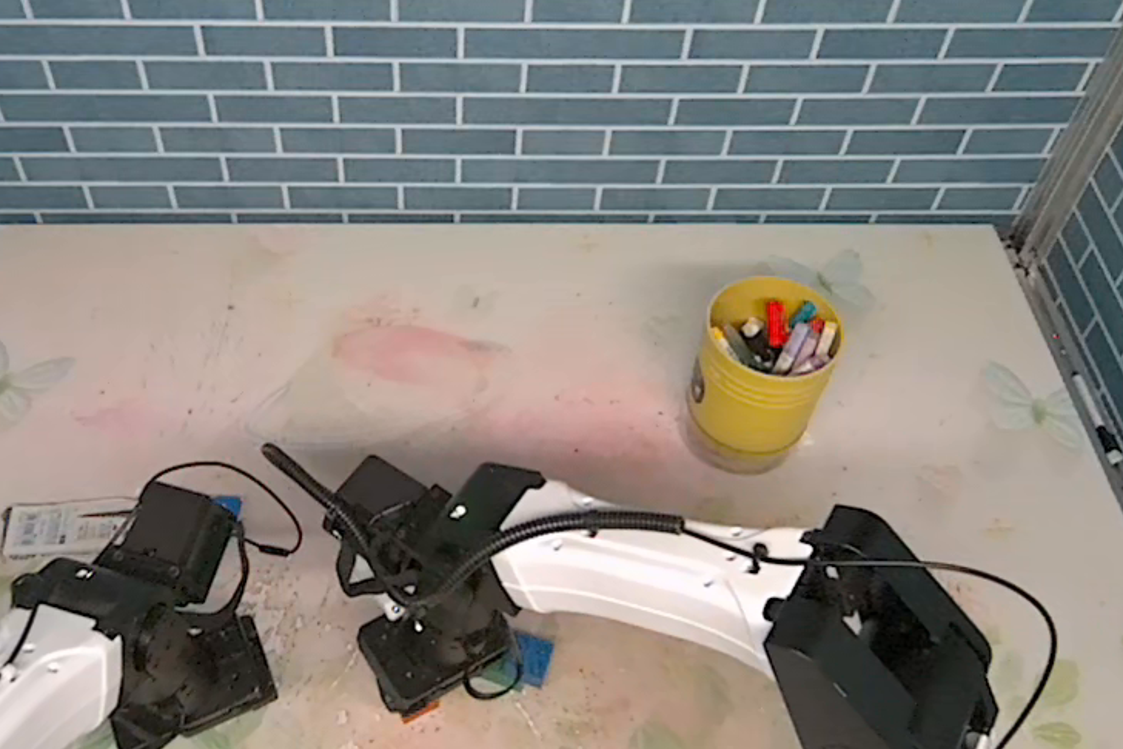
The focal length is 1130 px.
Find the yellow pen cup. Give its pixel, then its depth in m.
(769, 347), 1.000 m
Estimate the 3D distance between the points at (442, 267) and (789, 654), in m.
0.754
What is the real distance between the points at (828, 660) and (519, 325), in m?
0.683
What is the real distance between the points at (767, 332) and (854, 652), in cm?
50.7
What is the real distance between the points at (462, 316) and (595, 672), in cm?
40.2
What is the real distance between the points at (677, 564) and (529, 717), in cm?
37.2
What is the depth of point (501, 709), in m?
0.903
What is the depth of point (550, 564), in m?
0.623
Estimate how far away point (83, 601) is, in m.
0.612
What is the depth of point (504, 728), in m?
0.895
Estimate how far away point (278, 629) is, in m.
0.945
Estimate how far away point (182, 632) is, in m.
0.671
